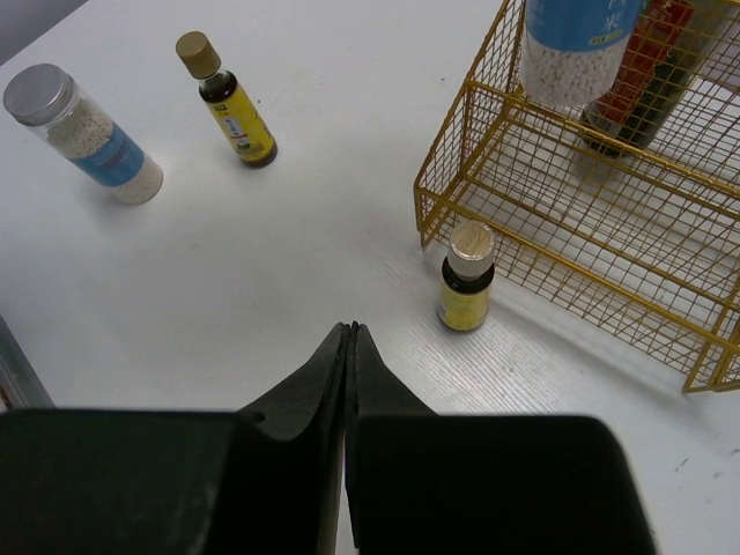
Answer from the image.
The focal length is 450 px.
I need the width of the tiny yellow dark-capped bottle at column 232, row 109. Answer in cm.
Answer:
3.5
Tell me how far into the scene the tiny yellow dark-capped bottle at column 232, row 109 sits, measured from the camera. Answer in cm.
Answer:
42.3
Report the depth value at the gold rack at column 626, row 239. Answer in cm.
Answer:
41.0
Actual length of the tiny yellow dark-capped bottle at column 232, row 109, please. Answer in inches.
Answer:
6.0
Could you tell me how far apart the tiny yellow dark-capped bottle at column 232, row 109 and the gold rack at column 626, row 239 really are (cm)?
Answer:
38.3
